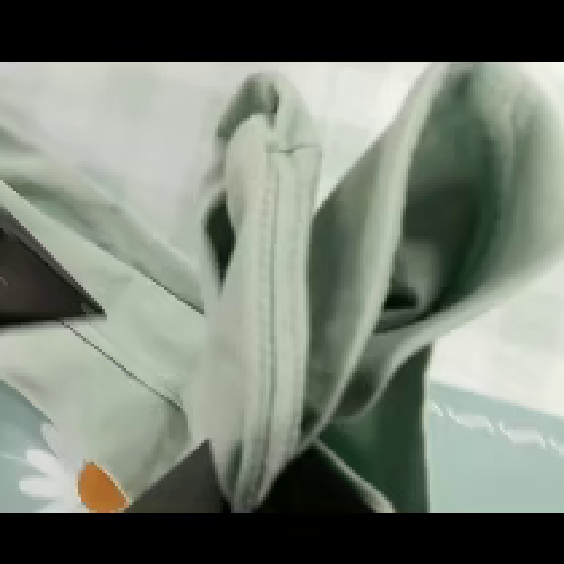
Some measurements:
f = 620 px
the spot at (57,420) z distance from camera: 422 millimeters
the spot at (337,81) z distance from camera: 449 millimeters
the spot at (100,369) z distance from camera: 421 millimeters
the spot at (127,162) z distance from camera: 445 millimeters
